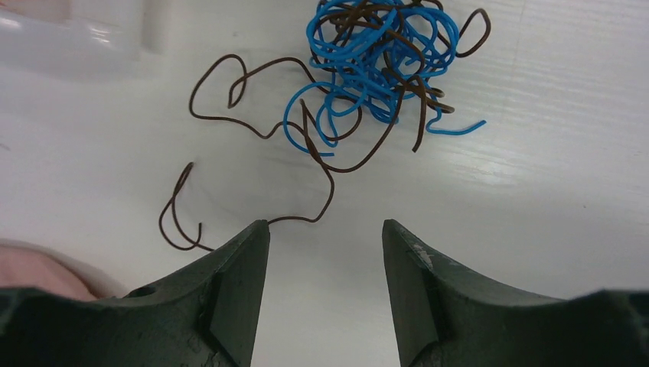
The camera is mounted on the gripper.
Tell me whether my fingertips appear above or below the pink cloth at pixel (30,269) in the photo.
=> above
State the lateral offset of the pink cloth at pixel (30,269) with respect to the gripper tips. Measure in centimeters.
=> 23 centimeters left
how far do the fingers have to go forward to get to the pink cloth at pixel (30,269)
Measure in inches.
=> about 1 inch
